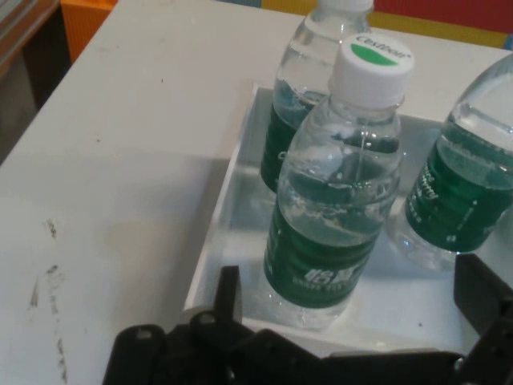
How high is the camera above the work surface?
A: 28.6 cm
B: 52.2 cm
A
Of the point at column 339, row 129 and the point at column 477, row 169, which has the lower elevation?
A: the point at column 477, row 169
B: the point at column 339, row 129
A
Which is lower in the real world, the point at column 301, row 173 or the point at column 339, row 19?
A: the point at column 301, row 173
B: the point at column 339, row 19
A
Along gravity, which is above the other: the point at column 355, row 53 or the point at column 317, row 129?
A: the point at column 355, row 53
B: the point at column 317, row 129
A
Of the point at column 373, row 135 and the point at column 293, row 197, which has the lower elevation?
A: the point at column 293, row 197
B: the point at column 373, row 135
A
